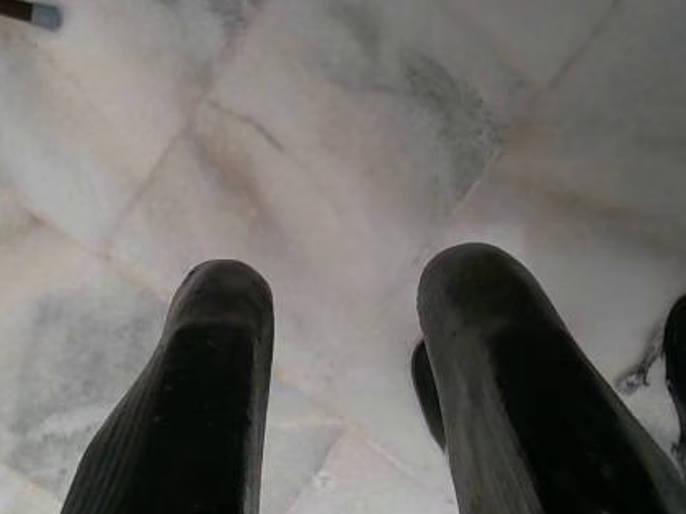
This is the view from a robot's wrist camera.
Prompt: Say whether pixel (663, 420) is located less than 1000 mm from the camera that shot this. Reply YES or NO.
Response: YES

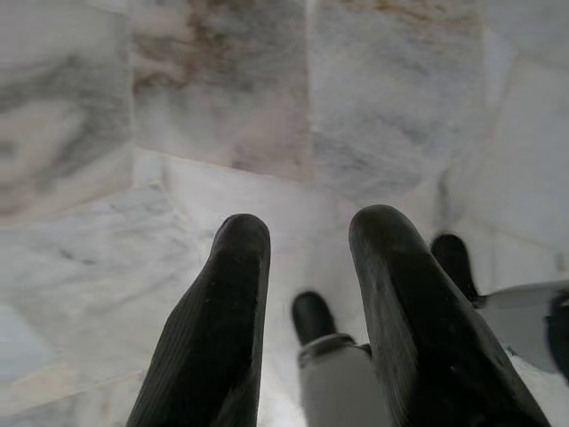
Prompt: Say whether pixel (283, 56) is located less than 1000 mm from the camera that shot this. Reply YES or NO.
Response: YES

